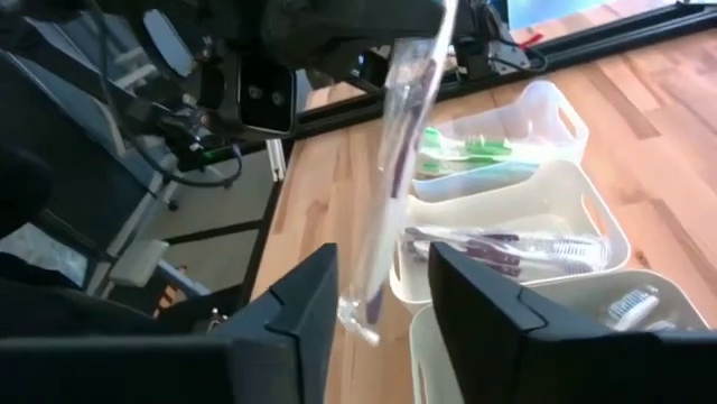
Prompt: What's the distance to the purple tray near (510, 241) from the camera position?
Response: ~34.3 centimetres

Prompt: What's the distance to point (622, 111) from the camera position?
Response: ~48.5 centimetres

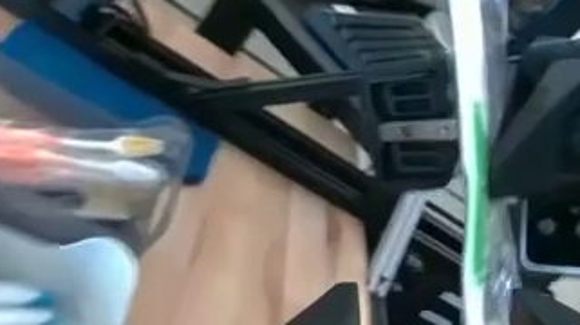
Prompt: What's the distance to the toothbrush near (472, 148) from the camera position?
Response: ~18.0 centimetres

Prompt: What's the distance to point (35, 76) from the camera position?
Response: ~51.7 centimetres

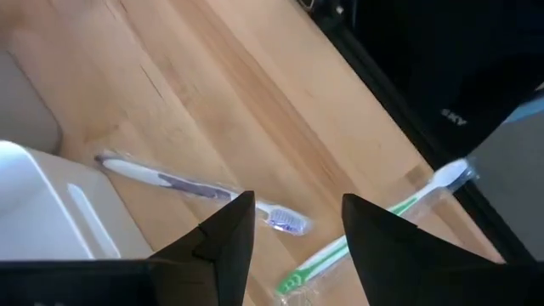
Prompt: What's the distance to the purple toothbrush near (183, 185) from the camera position?
Response: ~22.8 centimetres

Prompt: What's the distance to point (49, 40) from the camera position?
Response: ~24.7 centimetres

